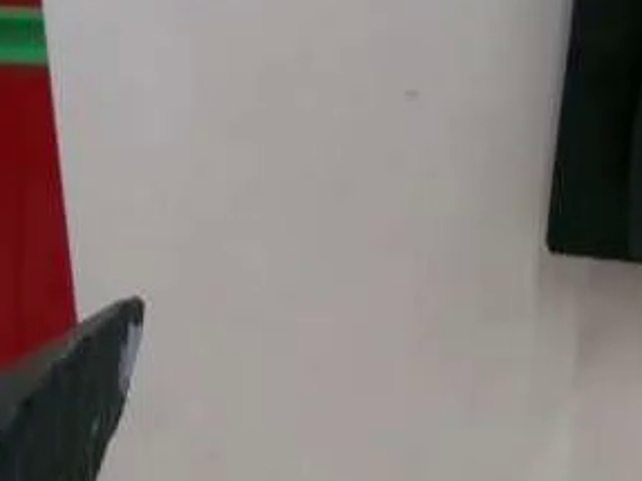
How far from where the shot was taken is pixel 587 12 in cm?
50.5

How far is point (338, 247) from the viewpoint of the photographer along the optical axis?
1.950ft

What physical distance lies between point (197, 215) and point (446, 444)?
0.860 feet

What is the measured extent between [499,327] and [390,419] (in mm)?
113

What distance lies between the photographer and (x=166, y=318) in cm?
61.3

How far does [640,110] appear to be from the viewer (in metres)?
0.508

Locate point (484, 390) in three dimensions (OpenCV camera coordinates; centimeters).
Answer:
(14.4, 9.9, 62.0)

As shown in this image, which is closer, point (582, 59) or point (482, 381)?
point (582, 59)

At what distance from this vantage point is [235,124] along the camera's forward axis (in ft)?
1.884

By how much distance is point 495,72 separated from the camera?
0.555 meters

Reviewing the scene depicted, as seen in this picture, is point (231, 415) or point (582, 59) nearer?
point (582, 59)

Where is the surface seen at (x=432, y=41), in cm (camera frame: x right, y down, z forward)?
(8.6, -11.1, 55.2)

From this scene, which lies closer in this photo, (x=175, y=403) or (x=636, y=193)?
(x=636, y=193)

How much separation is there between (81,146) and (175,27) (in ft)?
0.344

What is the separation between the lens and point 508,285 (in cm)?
59.6

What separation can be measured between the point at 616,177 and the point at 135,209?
1.225 ft

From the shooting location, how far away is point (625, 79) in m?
0.511

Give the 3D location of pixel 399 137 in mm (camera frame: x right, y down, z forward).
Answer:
(63, -59, 570)

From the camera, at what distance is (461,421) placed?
0.628m

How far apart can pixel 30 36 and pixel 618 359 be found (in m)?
0.581

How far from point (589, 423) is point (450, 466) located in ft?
0.417
